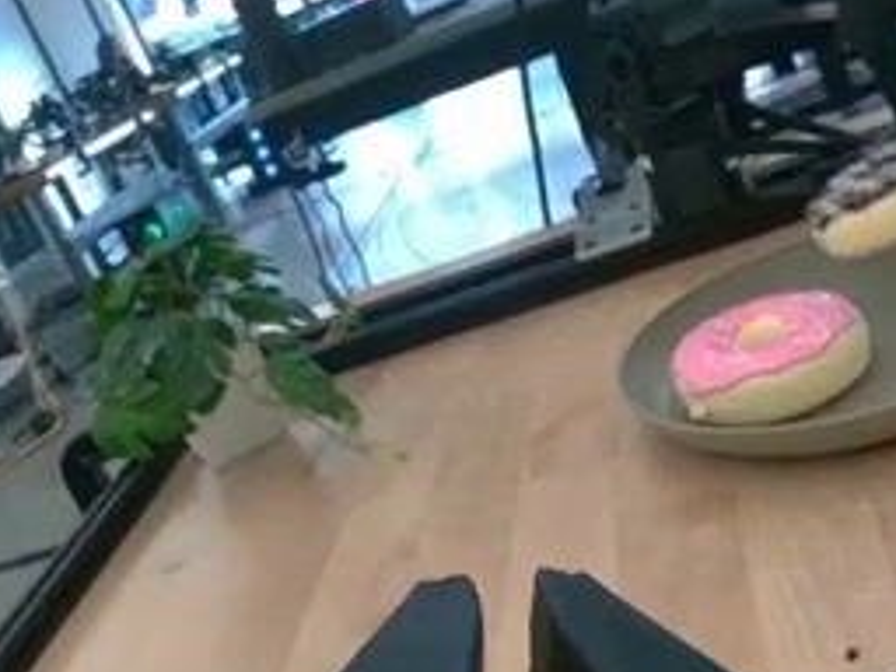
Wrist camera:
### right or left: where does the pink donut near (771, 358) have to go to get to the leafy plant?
left

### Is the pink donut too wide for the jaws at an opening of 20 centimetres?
No.

